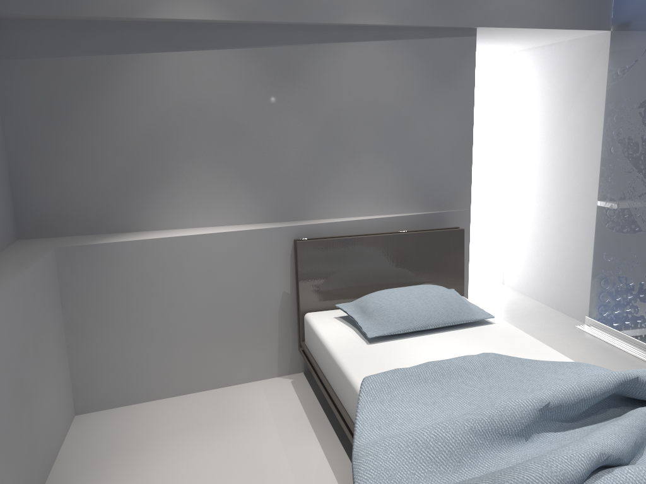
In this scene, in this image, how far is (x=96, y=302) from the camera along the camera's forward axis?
112 inches

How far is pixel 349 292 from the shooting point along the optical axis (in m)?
3.23

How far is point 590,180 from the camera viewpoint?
12.7 feet

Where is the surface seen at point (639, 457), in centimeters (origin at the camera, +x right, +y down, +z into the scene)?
(94, 64, 166)

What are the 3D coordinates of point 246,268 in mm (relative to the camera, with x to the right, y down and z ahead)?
(-426, 145, 3109)

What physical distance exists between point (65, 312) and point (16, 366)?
2.33 feet

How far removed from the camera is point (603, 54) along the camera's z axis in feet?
12.0

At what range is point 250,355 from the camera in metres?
3.22

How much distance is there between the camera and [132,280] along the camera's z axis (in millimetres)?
2895

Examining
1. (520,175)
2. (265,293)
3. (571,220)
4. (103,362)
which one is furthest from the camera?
(520,175)

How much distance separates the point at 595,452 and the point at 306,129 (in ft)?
7.39

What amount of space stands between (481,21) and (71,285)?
272 cm

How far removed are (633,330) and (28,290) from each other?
346 cm

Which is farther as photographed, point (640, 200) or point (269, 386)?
point (640, 200)

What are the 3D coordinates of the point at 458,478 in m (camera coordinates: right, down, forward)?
(0.39, 0.68, 1.61)

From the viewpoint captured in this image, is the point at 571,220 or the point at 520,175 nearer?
the point at 571,220

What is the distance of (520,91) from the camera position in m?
4.57

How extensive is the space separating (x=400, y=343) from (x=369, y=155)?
1209 millimetres

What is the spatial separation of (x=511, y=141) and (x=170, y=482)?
3.77m

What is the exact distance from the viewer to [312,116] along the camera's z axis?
3.21m

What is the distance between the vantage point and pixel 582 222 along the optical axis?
3.98 metres

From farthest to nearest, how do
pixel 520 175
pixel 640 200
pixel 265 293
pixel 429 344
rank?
pixel 520 175 → pixel 640 200 → pixel 265 293 → pixel 429 344

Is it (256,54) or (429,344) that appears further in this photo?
(256,54)
